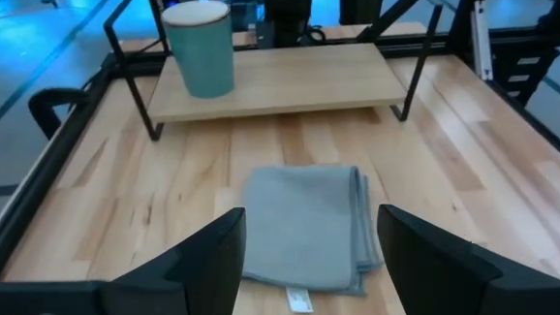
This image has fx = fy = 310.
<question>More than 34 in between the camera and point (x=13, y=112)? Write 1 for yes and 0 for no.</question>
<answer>1</answer>
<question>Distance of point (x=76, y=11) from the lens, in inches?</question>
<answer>135.6 in</answer>
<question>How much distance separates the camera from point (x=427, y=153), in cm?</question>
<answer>45.6 cm</answer>
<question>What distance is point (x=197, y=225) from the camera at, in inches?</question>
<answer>14.8 in</answer>
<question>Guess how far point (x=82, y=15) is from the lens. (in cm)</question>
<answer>332.3 cm</answer>
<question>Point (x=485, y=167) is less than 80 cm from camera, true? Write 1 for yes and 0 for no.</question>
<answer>1</answer>
